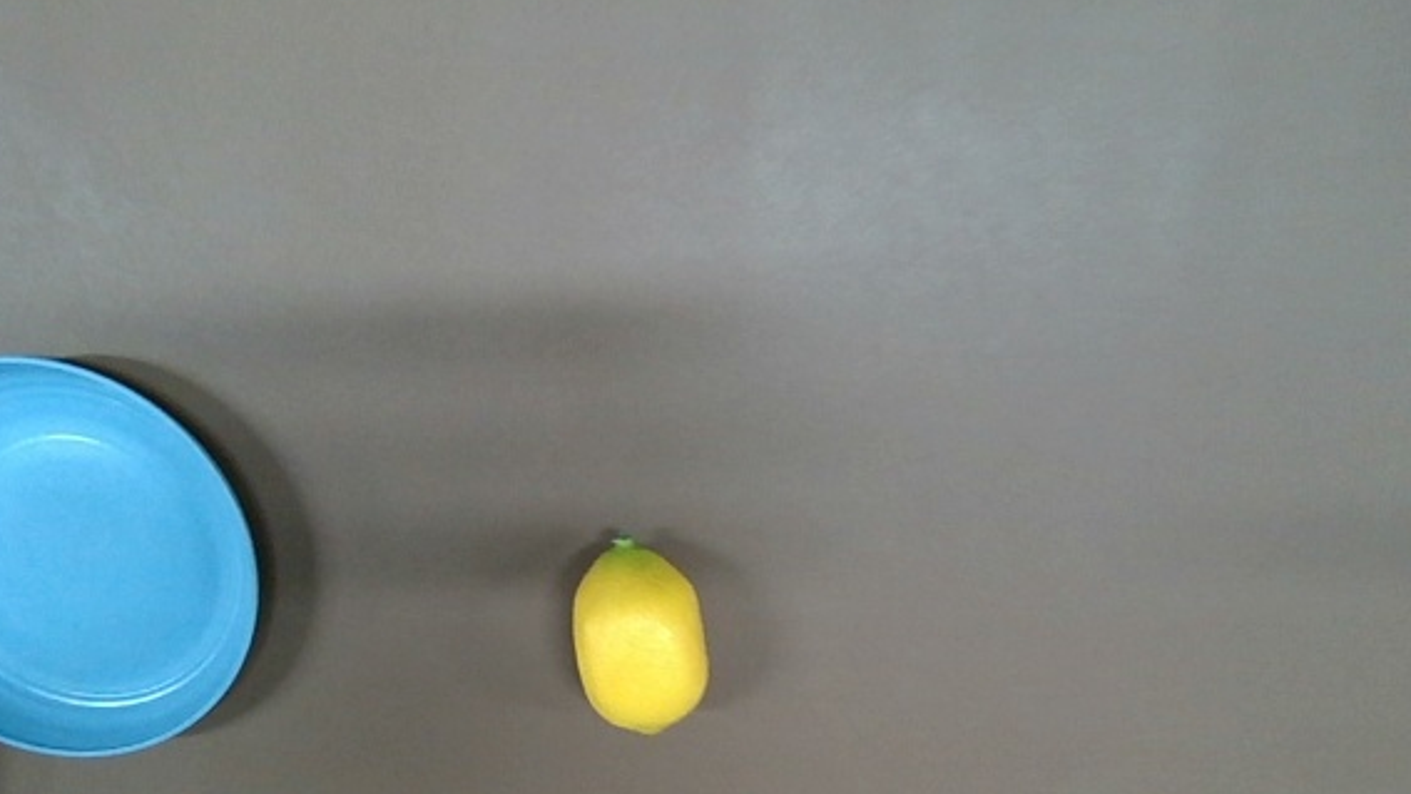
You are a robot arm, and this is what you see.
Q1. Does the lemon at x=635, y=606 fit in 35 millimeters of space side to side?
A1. no

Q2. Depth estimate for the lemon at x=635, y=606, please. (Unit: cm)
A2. 42.0 centimeters

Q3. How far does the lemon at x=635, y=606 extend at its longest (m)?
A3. 0.089 meters

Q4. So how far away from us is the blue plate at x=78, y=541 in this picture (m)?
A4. 0.467 meters

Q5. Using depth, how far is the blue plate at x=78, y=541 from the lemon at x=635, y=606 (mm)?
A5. 282 millimeters

